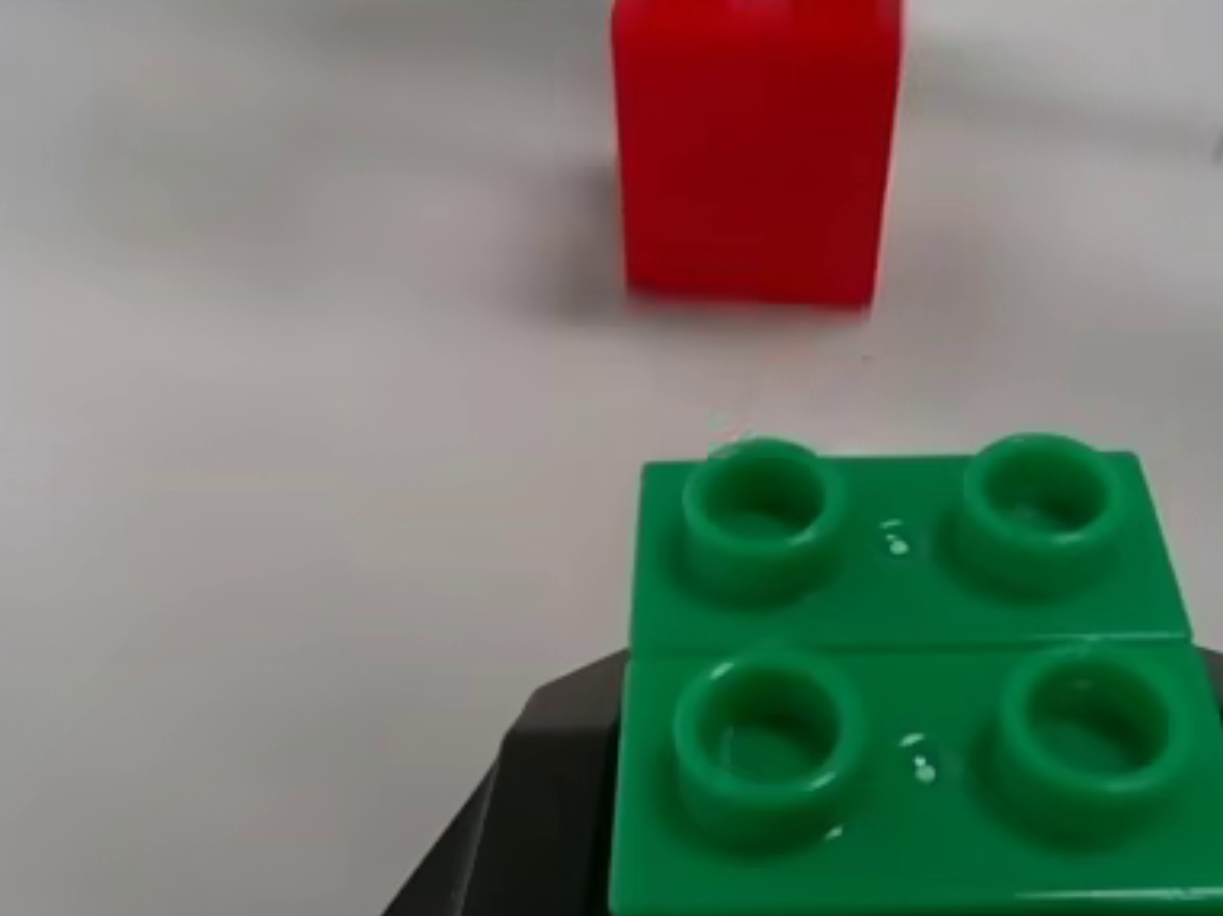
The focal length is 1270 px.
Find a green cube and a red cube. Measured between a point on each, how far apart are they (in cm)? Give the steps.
Green cube: at (920, 805), depth ≈ 6.8 cm
Red cube: at (760, 126), depth ≈ 15.0 cm
Gap in the image plane ≈ 6.9 cm
Depth gap = 15.0 − 6.8 = 8.2 cm
Distance = √(gap in the image plane² + depth gap²) = √(6.9² + 8.2²) = 10.7 cm
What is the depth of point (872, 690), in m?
0.073
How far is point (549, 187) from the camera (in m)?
0.180
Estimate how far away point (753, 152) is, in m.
0.153
